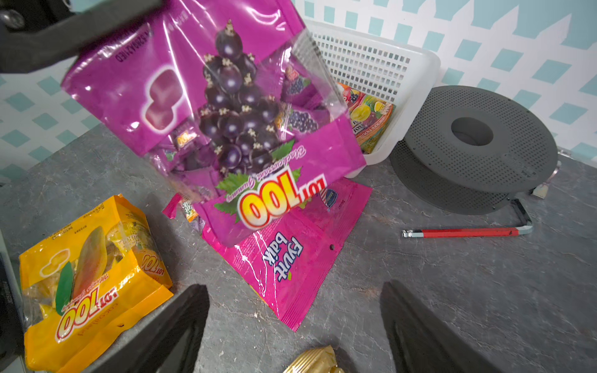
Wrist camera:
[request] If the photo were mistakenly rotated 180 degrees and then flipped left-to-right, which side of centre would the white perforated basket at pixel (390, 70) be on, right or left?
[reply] right
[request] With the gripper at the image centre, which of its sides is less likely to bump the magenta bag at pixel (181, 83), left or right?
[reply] right
